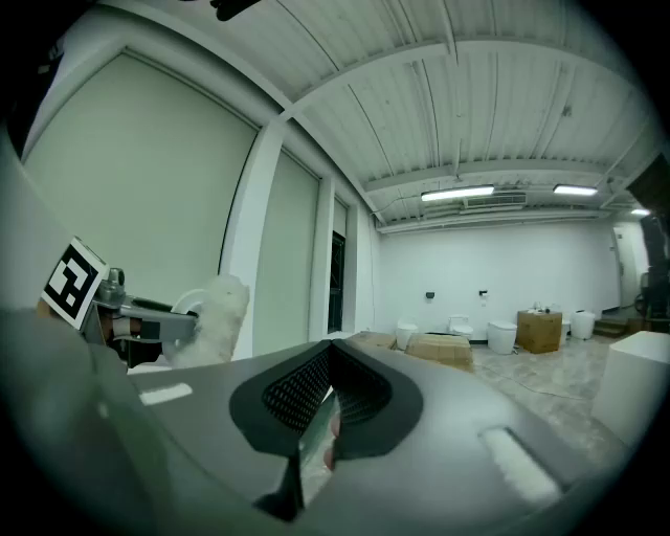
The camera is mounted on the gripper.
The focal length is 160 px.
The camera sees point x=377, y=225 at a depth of three hundred twenty-one centimetres.
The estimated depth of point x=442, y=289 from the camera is two hundred sixty-four centimetres.
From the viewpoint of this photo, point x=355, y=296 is two hundred twenty-two centimetres away.
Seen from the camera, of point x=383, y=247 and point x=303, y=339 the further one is point x=383, y=247.
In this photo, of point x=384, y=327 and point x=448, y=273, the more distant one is point x=384, y=327.
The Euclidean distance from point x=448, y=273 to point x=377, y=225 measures one hundred seventy-two centimetres.
